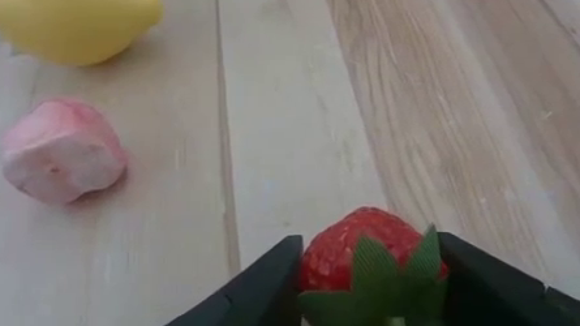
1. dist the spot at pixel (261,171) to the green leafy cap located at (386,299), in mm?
My estimate is 63 mm.
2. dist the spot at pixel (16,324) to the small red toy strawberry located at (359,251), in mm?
My estimate is 101 mm.
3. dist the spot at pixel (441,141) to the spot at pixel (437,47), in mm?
My estimate is 40 mm.
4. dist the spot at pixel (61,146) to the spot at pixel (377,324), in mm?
My estimate is 97 mm.
